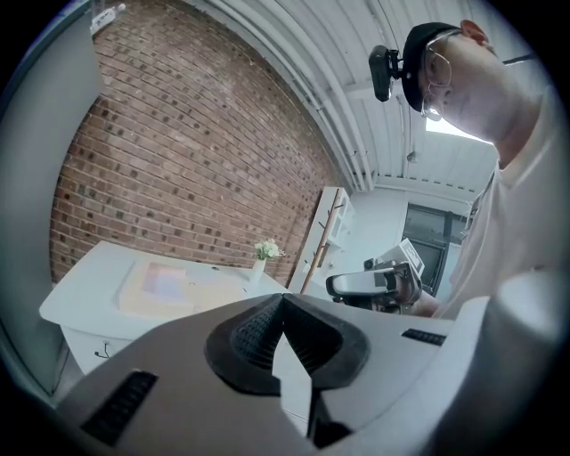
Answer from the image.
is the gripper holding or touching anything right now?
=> There's a thin white piece between the dark jaws, but I can't tell if it's being gripped or is just background showing through.
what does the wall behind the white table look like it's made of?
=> It looks like it's made of brick.
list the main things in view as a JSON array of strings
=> ["person with glasses and a dark cap", "head-mounted camera", "brick wall", "white table", "vase with white flowers", "white shelf", "window", "ceiling pipes", "gripper with dark jaws", "grey and black handheld device"]
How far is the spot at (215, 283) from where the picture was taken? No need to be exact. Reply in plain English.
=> About 67 centimetres.
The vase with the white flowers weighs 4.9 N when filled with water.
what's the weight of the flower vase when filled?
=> 4.9 N
